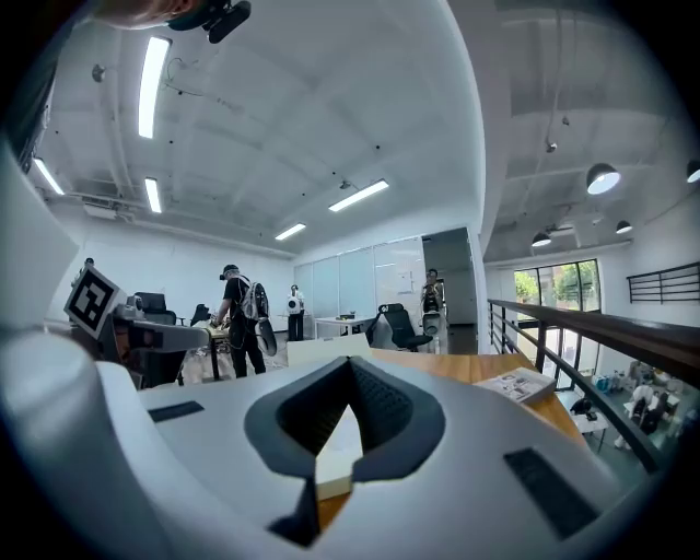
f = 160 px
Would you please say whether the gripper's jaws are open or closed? The dark jaws look partly open, with a gap between them in the middle, though their tips come together.
Which one is farther, camera-wise: the spot located at (x=326, y=349) or the point at (x=360, y=224)? Use a full sentence. Of the spot located at (x=326, y=349) and the point at (x=360, y=224), the one sitting further away is the point at (x=360, y=224).
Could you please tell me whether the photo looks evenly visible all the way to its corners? No, the wide-angle view fades to black at the corners.
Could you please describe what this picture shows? A wide-angle view from a gripper shows its dark jaws in front of a wooden surface, with people, chairs and tables in a bright white room and a railing overlooking a lower floor on the right.
At what distance from the camera does the point at (x=450, y=155) appear? Use a full sentence. Measured from the camera, the point at (x=450, y=155) is 2.39 meters away.
So how far away from us is the point at (x=351, y=266) in this picture? Use a full sentence. In this image, the depth of the point at (x=351, y=266) is roughly 4.13 meters.
Between the point at (x=360, y=224) and the spot located at (x=326, y=349), what's the distance? Reply in plain English. Straight-line distance, the point at (x=360, y=224) to the spot located at (x=326, y=349): 3.87 meters.
